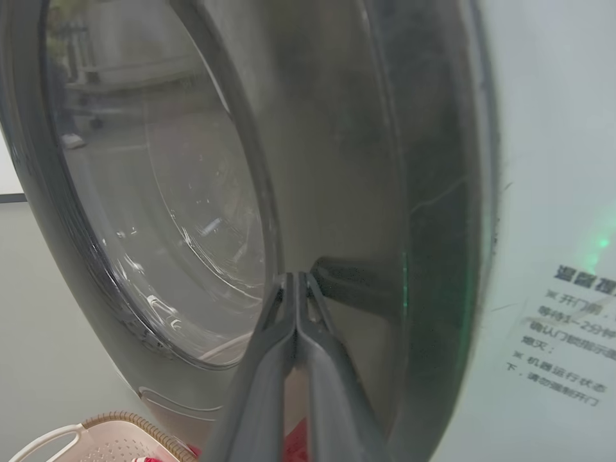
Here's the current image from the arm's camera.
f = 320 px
**Question:** Work out how far pixel (17, 283) is from pixel (33, 390).
a) 0.434 metres b) 0.784 metres
**Answer:** a)

**Question:** For this image, determine the depth of pixel (17, 283).
a) 1.649 metres b) 0.380 metres c) 0.792 metres d) 3.435 metres
**Answer:** c)

**Question:** is pixel (33, 390) further away than 0.9 metres from cam
a) No b) Yes
**Answer:** a)

**Question:** For this image, is pixel (36, 403) less than 1 metre away from the camera?
a) Yes b) No
**Answer:** a)

**Question:** How far into the scene is pixel (37, 261), counting from the camera?
a) 1.670 metres b) 3.160 metres c) 0.883 metres
**Answer:** c)

**Question:** Estimate the true distance between pixel (37, 261) and pixel (36, 403).
a) 0.560 metres b) 1.411 metres c) 0.888 metres d) 0.352 metres
**Answer:** a)

